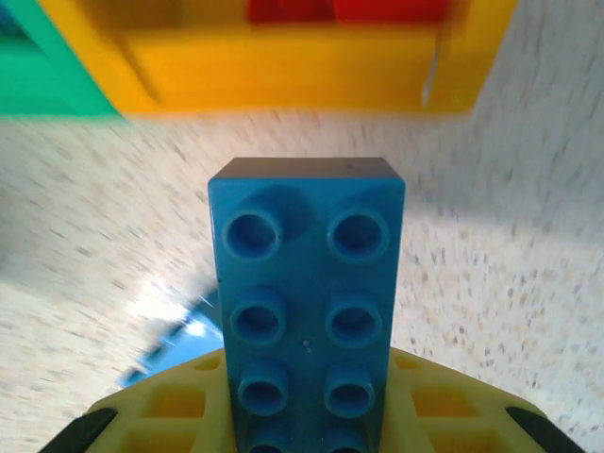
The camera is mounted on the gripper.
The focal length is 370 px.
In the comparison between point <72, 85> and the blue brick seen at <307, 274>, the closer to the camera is the blue brick seen at <307, 274>.
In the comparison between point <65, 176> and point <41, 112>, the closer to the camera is point <41, 112>.
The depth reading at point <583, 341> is 15.1 cm.
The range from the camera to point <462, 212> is 15.0 cm.
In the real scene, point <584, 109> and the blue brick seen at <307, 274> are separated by 13.5 cm, point to point.
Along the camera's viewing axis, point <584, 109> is 13.6 cm out.
